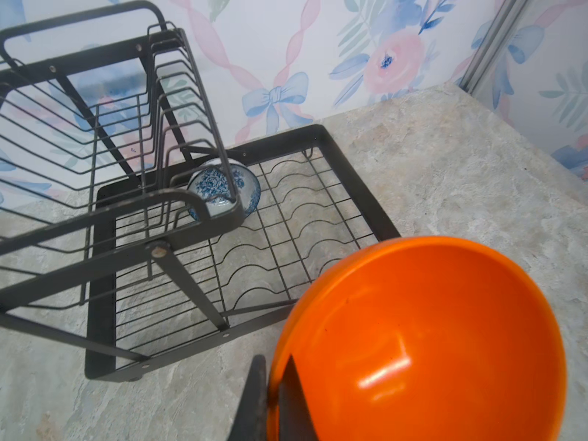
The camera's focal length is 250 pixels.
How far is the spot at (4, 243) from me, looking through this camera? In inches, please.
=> That's 3.9 inches.
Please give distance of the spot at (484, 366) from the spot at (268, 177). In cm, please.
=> approx 39.5 centimetres
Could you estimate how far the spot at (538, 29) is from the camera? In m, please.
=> I'd say 0.548 metres.
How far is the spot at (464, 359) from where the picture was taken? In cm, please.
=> Looks like 12.4 centimetres.
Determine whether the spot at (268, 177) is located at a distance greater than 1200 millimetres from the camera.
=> no
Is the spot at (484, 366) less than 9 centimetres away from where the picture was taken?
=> no
